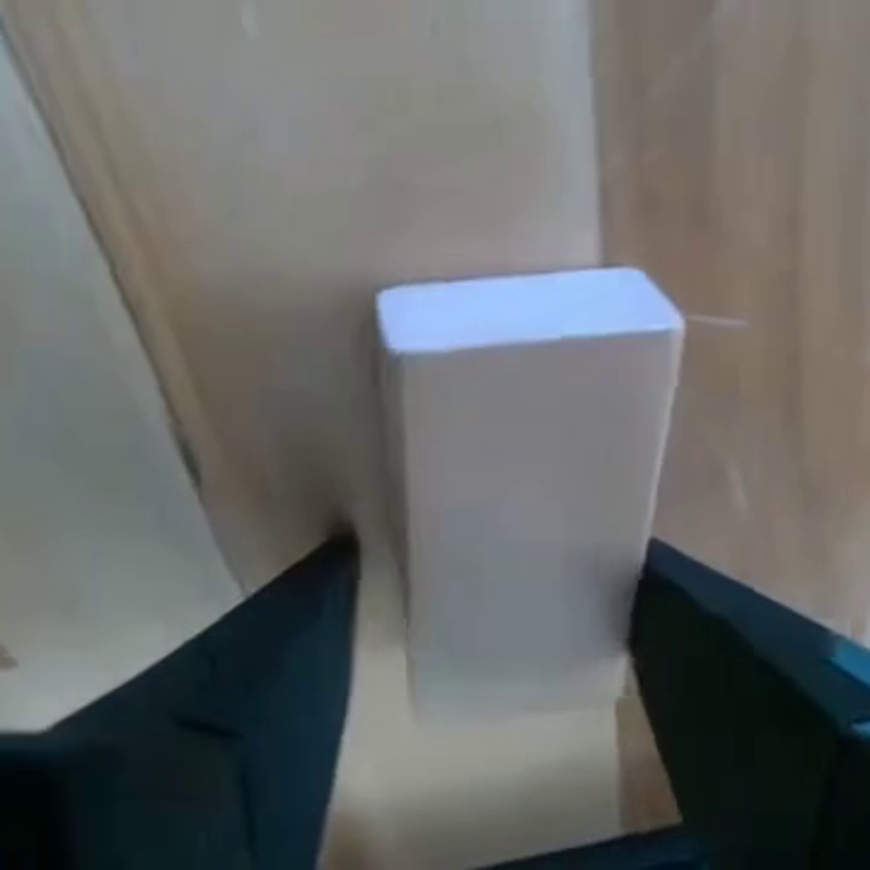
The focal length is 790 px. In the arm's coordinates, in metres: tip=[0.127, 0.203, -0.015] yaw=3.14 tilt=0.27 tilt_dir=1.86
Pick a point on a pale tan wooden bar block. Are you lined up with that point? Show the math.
Pale tan wooden bar block: at (528, 460)
Spot straight below the gripper: (495, 571)
Gap right in the picture: about 0.000 m
Gap up in the picture: about 0.028 m
Picture right, in the arm's axes = (cos(yaw), sin(yaw)) = (cos(3.14), sin(3.14)) = (-1.000, 0.002)
Picture up, in the arm's axes = (-sin(yaw), cos(yaw)) = (-0.002, -1.000)
Move = gap right * picture right + gap up * picture up = 0.000 * (-1.000, 0.002) + 0.028 * (-0.002, -1.000) = (0.000, -0.028) m
Goal = tip + move = (0.127, 0.203) + (0.000, -0.028) = (0.127, 0.175) m
Length of the move = sqrt(0.000^2 + (-0.028)^2) = 0.028 m
Lined up (within 0.02 m)? 0.028 >= 0.02, so no
